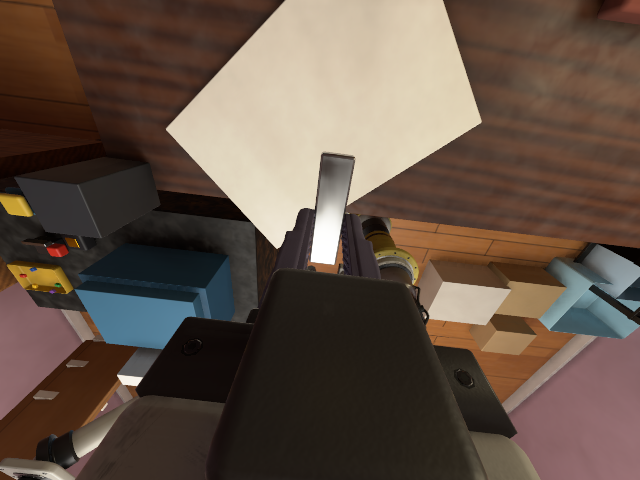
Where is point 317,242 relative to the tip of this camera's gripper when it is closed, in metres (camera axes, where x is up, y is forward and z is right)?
(-0.016, 0.004, -0.008)

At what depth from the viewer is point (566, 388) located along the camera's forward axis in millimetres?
2044

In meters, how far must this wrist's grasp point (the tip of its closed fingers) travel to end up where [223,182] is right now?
0.298

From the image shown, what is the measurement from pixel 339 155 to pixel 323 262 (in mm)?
82

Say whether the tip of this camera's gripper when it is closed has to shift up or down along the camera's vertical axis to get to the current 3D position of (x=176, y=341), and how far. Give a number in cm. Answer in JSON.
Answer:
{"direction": "down", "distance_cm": 3.9}

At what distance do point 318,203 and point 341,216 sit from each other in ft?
0.062

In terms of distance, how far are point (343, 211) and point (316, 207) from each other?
0.75 inches

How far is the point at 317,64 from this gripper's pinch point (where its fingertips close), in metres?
0.262

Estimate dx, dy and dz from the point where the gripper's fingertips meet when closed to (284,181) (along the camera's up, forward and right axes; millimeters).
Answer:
(87, 219, -67)

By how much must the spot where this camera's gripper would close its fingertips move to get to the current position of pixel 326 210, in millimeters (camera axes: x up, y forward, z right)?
(7, -10, -2)

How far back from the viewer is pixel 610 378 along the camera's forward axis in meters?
1.763

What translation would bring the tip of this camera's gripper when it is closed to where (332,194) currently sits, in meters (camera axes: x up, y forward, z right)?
(0.017, -0.016, 0.002)

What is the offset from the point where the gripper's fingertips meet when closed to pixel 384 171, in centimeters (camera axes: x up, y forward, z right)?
(9.9, 20.3, 10.0)

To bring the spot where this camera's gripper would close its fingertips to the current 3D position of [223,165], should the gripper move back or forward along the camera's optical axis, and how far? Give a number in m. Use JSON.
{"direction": "forward", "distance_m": 0.210}

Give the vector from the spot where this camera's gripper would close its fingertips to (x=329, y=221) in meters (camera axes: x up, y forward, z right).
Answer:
(-0.001, -0.005, 0.001)

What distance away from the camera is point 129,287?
2.211 ft

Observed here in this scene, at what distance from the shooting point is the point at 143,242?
82.7 cm

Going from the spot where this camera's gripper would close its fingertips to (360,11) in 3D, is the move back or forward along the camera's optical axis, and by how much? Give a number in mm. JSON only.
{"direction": "forward", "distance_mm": 108}

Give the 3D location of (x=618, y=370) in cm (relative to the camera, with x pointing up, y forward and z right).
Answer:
(-99.9, 172.4, 228.5)

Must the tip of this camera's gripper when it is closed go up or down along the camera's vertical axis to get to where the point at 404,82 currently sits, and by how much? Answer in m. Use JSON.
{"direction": "up", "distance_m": 0.203}
